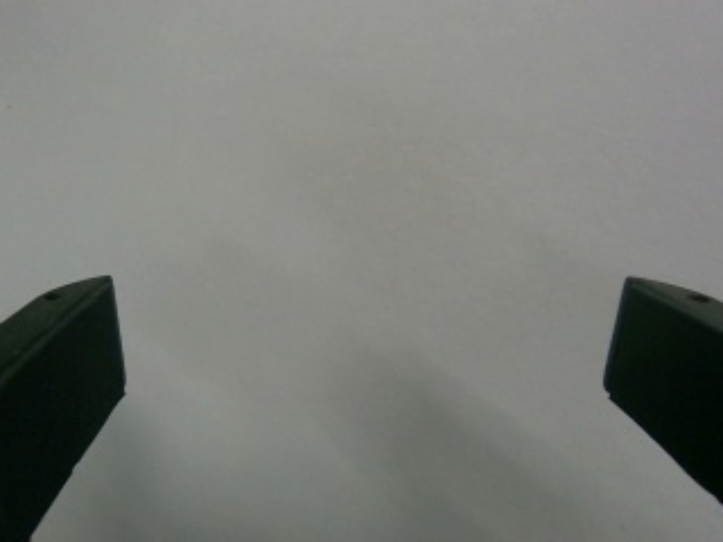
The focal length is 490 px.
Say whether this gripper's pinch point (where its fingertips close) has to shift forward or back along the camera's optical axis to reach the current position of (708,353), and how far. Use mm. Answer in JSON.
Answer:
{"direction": "back", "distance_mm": 35}

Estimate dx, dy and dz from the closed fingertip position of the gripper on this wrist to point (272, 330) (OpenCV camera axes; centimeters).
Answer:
(-2.5, 1.0, 3.5)

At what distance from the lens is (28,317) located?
70 mm

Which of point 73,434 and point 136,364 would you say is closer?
point 73,434

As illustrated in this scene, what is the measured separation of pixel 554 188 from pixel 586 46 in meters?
0.068

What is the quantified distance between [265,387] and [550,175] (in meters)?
0.118

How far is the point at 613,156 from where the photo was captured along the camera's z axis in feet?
0.580

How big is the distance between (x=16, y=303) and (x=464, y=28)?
194 mm

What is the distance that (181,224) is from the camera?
6.33 inches

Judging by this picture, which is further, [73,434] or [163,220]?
[163,220]

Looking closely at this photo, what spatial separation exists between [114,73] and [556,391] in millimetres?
196

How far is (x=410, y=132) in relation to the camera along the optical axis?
179mm

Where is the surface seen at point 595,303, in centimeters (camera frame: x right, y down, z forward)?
(7.0, 1.0, 15.5)

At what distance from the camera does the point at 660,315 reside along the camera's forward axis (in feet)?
0.280

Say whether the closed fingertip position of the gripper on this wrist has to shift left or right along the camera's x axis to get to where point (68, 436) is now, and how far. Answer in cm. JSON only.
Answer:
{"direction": "left", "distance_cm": 4.1}

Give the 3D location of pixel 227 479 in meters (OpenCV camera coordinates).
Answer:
(-0.037, 0.058, 0.131)

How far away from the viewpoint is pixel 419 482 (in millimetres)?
134

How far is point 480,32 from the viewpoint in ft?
0.653

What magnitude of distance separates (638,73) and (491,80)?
2.13 inches

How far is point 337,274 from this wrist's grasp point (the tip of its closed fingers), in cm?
4.4

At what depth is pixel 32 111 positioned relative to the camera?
0.178m

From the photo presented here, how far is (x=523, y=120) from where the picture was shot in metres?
0.182

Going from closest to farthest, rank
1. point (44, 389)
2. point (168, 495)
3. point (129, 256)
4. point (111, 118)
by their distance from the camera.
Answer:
point (44, 389), point (168, 495), point (129, 256), point (111, 118)

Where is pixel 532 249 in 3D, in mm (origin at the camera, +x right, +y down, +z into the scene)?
(54, -7, 162)

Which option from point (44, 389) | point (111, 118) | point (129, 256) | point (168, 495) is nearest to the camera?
point (44, 389)

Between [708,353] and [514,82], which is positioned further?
[514,82]

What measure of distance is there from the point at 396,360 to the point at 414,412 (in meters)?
0.015
